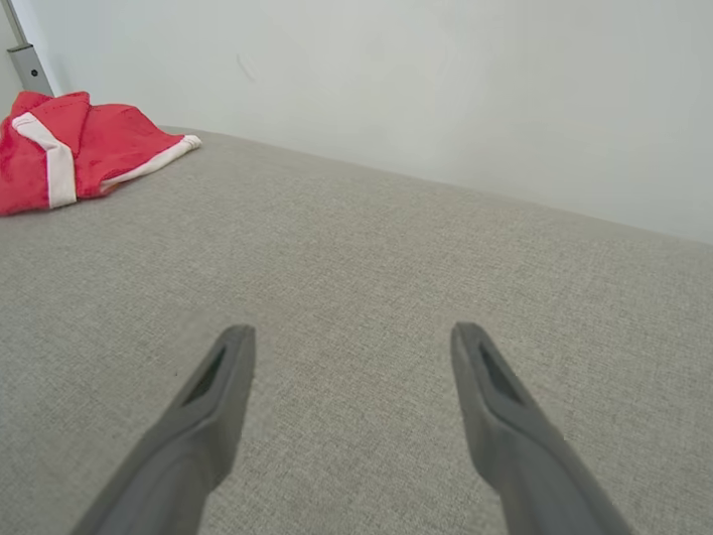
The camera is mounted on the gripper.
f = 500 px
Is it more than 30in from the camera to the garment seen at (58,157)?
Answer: Nope.
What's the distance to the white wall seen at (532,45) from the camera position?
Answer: 44.9cm.
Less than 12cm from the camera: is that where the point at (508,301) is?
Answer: Nope.
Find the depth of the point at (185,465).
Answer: 7.2cm.
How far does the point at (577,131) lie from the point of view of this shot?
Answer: 46.4cm.
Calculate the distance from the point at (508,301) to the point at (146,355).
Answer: 18.2cm.
